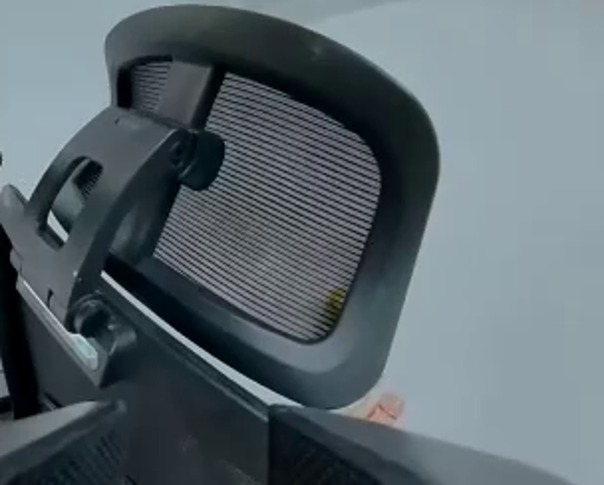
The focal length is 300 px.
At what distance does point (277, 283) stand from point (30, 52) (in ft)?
2.199

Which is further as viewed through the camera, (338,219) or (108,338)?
(338,219)

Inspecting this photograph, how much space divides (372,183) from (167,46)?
0.455 feet

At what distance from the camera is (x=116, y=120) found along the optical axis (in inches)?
5.06

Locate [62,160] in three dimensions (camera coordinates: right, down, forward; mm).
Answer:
(-118, -46, 118)

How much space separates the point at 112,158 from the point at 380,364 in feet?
0.623

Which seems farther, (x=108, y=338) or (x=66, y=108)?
(x=66, y=108)

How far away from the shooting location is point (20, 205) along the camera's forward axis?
0.189 m

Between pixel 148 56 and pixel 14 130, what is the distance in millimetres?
566

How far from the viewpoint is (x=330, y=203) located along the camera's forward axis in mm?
165

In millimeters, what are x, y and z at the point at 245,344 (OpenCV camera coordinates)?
(-30, 58, 163)

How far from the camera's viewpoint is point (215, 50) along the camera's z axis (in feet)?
0.460

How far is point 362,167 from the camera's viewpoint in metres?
0.159

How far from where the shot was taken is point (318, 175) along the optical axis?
0.162 metres

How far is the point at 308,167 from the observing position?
0.529 ft

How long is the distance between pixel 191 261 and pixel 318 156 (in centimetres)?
9.7

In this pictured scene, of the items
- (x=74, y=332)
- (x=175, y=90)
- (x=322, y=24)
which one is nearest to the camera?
(x=74, y=332)

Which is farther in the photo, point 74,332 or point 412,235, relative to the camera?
point 412,235

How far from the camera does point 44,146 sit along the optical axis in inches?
19.81

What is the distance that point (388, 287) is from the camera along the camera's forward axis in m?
0.175

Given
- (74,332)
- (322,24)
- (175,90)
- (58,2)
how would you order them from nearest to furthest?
1. (74,332)
2. (175,90)
3. (58,2)
4. (322,24)

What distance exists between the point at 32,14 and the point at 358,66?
65.8cm

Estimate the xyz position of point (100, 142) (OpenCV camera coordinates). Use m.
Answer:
(-0.095, -0.052, 0.121)
